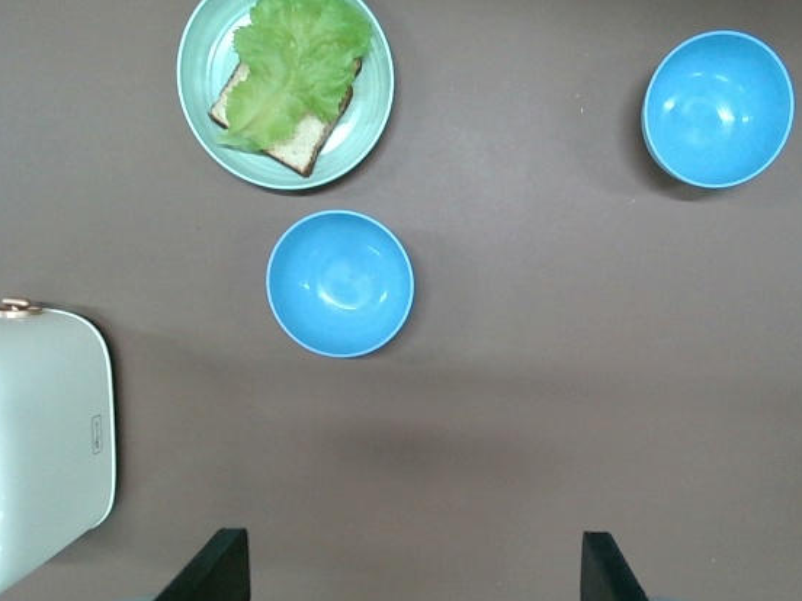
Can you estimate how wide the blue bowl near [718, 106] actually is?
13 cm
